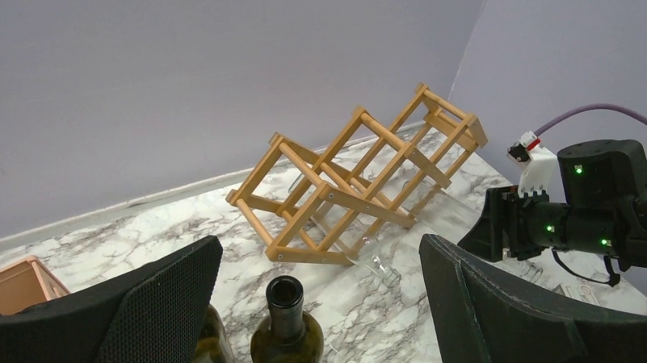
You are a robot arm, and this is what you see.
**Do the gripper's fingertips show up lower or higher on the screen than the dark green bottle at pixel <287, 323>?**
Higher.

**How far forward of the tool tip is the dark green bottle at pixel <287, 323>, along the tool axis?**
0.024m.

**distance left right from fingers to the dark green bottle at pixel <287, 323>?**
Left by 0.033m.

